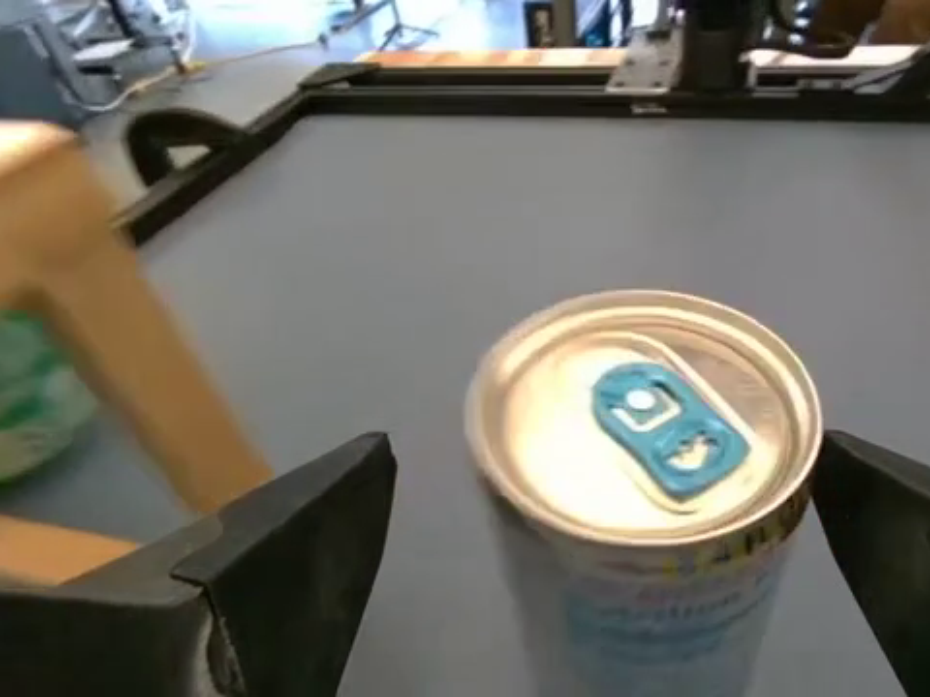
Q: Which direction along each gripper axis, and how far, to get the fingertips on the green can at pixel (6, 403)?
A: left by 220 mm, down by 45 mm, forward by 123 mm
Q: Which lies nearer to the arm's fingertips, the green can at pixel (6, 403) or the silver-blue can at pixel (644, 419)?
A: silver-blue can
